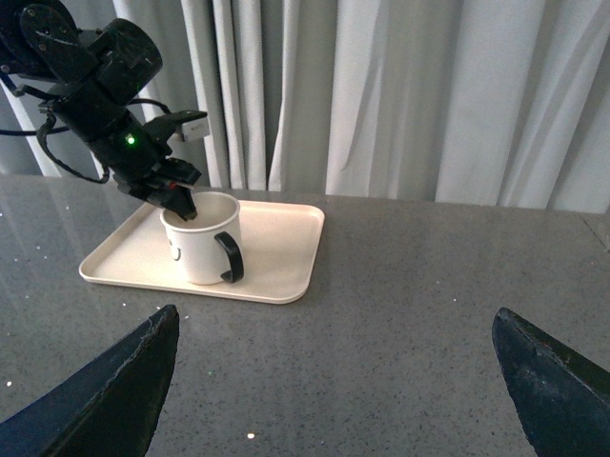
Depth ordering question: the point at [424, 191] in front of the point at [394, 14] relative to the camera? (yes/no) No
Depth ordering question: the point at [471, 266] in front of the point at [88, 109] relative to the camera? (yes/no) No
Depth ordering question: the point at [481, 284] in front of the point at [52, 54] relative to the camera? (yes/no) No
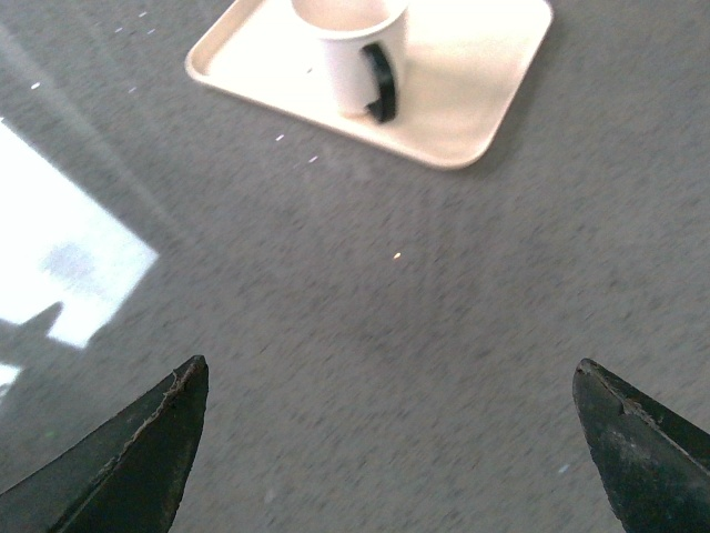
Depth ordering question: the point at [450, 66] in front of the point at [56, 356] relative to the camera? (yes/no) No
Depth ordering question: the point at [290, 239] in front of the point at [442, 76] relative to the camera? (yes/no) Yes
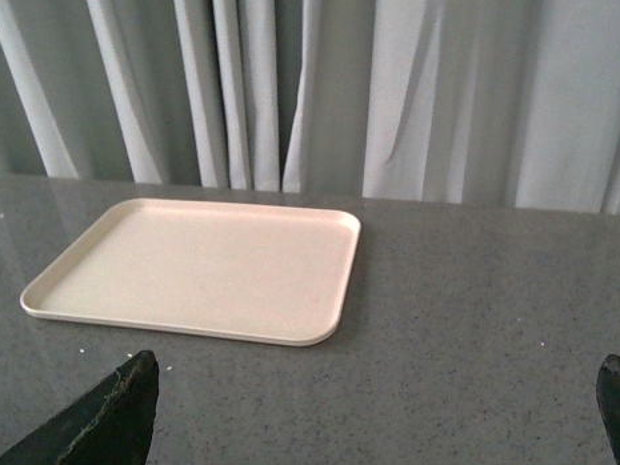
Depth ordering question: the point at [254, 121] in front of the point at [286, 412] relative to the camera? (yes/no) No
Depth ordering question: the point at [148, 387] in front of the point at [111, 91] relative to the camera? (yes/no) Yes
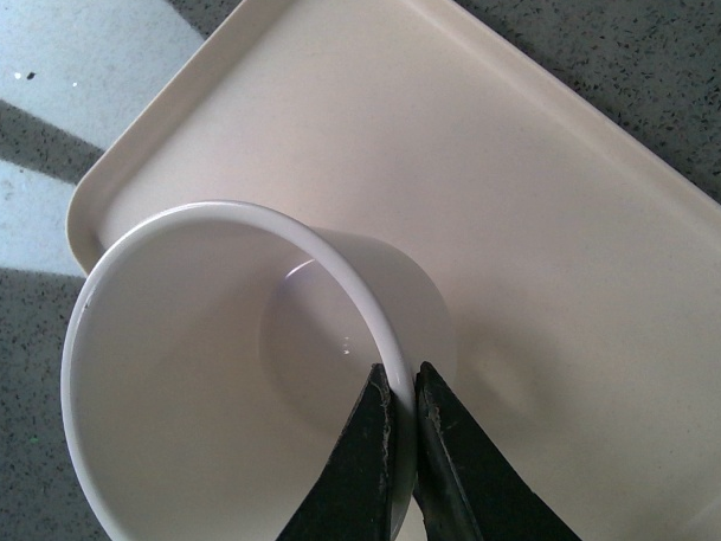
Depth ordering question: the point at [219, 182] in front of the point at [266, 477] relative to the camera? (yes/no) No
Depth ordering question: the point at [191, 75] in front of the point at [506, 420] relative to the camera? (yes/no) No
